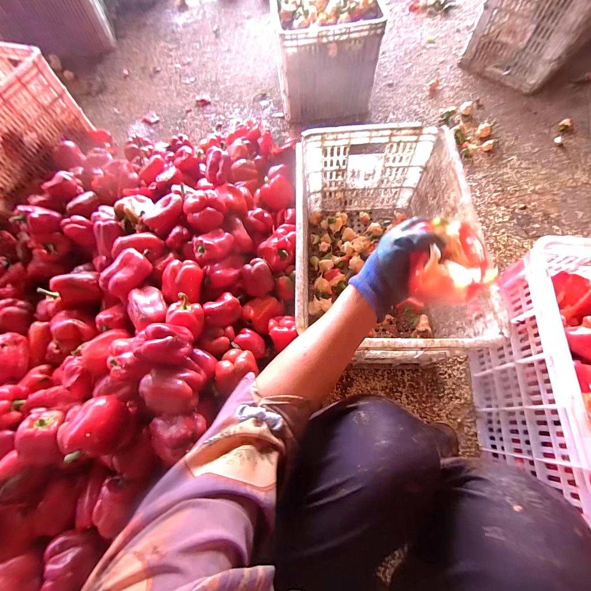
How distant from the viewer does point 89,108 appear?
3.778 ft

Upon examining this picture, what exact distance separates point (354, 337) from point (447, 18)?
170.4 cm

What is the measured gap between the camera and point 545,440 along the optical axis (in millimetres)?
464

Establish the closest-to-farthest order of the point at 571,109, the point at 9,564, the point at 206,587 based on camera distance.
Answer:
the point at 206,587 → the point at 9,564 → the point at 571,109

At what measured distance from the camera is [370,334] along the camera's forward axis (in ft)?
2.400

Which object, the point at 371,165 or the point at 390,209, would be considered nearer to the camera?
the point at 371,165

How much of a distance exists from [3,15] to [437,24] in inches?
72.48

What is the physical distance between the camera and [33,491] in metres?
0.552

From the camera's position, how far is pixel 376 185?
796mm

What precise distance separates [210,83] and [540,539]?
5.239 ft

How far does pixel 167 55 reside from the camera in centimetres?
129.3

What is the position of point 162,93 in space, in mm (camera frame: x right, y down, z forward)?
(-570, -870, 1181)

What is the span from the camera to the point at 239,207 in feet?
2.517

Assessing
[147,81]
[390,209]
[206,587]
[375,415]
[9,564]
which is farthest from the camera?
[147,81]

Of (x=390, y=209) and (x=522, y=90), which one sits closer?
(x=390, y=209)

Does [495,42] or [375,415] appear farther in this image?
[495,42]

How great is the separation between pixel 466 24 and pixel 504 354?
150.5 centimetres

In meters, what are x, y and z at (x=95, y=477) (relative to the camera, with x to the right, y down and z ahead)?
(-0.419, 0.381, 0.575)

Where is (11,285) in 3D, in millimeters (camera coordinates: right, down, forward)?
(-806, -29, 779)

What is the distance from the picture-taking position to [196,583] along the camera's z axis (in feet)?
0.512

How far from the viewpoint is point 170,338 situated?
526 mm

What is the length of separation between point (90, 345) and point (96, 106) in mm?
1152

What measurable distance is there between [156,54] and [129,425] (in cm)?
162.7
